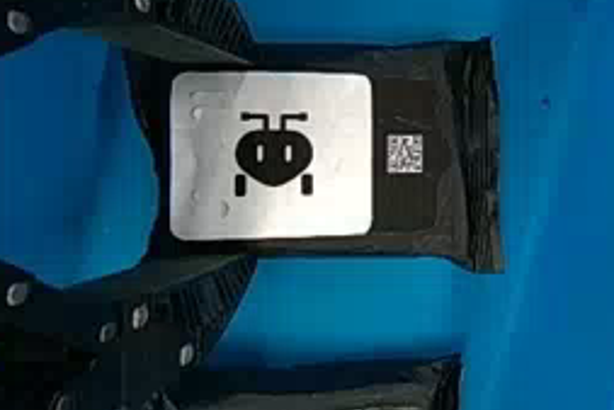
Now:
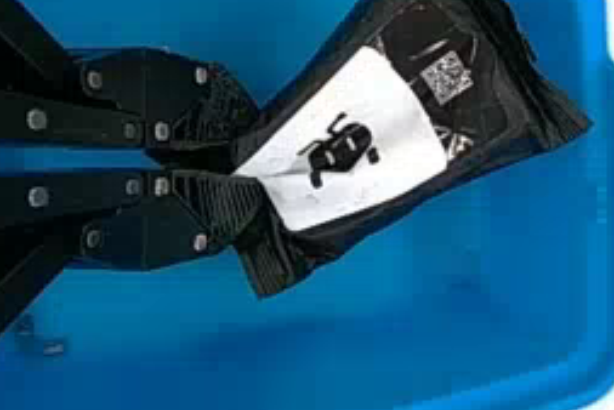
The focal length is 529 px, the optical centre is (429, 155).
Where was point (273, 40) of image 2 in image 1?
[329, 275]
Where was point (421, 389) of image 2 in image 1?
out of view
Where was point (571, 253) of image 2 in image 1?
out of view
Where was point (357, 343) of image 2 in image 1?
out of view
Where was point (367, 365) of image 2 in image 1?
out of view
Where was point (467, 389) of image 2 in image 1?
out of view
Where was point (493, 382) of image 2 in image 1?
out of view
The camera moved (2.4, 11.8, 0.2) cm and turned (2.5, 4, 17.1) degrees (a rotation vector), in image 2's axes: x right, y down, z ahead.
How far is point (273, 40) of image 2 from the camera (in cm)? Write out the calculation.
Match in image 1: (329, 275)
Lens distortion: small
With the camera's turn undone = (329, 275) rotated by (-2.5, -4, -17.1) degrees = (334, 331)
Disparity in y = 331 − 40 = 291 px
Pixels from centre = 331 − 155 = 176 px
Depth = (focal length × move down − pixels from centre × move ahead) / disparity = (529 × 11.8 − 176 × 0.2) / 291 = (6242.2 − 35.2) / 291 = 6207 / 291 = 21.3 cm
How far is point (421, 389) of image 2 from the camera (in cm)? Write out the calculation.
Match in image 1: out of view, so can't triangulate
Depth by eye ≈ 17.6 cm
